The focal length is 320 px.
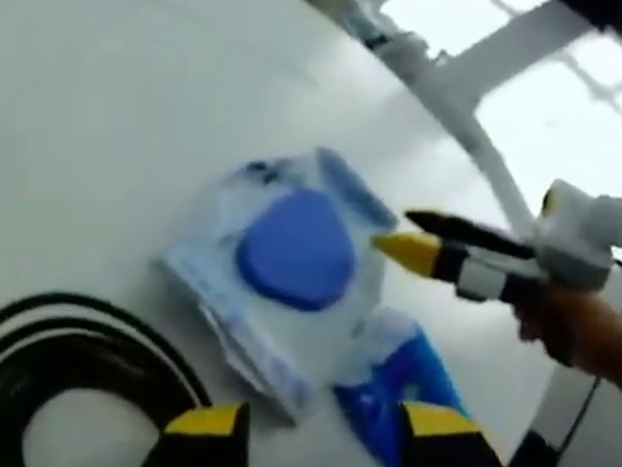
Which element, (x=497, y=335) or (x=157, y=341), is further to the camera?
(x=497, y=335)

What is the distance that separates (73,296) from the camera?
0.086 m

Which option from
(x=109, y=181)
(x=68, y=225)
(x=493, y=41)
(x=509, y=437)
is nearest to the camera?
(x=68, y=225)

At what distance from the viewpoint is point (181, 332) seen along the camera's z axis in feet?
0.439

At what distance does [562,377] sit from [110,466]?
2.477m

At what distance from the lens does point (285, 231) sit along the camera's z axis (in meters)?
0.197

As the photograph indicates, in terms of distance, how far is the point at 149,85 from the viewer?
198 millimetres

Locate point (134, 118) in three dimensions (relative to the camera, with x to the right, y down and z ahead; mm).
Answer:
(-112, -77, 175)

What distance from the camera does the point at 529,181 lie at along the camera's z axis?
199.0 centimetres

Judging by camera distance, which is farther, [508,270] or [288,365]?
[508,270]

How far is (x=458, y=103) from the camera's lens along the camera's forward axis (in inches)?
58.12

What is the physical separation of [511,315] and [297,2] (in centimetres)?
95.1

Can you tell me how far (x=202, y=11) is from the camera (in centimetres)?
31.7

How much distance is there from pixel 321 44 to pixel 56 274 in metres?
0.641

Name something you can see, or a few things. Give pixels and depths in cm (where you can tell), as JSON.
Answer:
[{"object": "black coiled cable", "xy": [3, 401]}, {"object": "blue oval lid", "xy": [292, 253], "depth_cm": 19.1}, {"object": "small blue packet", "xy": [407, 377], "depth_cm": 18.2}, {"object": "white round table", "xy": [48, 145]}]

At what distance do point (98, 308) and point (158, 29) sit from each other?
280mm

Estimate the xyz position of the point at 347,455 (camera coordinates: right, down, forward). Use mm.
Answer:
(21, 131, 156)

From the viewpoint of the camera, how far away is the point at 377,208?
0.283m
